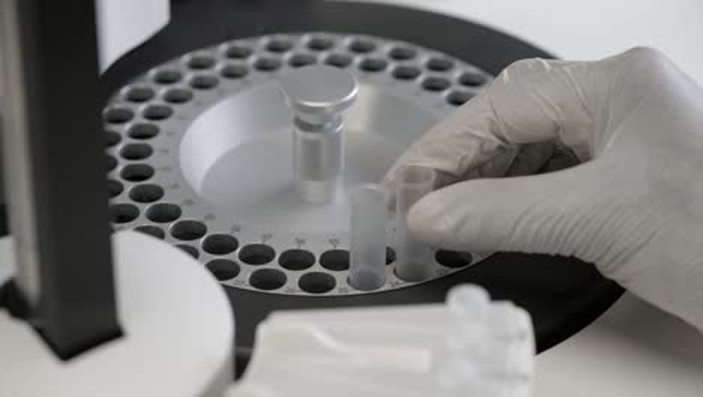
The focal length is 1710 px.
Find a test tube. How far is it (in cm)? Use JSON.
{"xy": [404, 242], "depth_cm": 76.3}
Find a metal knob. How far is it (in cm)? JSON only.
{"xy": [319, 127], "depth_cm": 82.4}
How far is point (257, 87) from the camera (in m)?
0.880
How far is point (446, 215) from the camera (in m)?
0.750
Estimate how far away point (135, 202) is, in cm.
79.7
